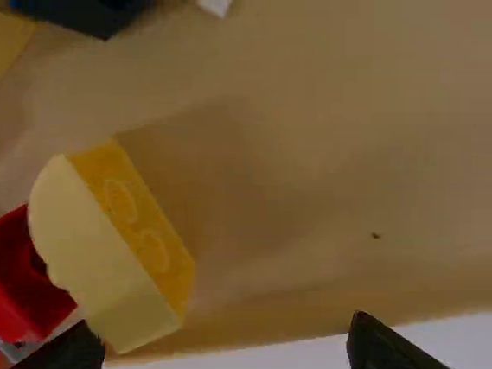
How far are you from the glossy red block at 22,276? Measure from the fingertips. Distance is 56 mm.
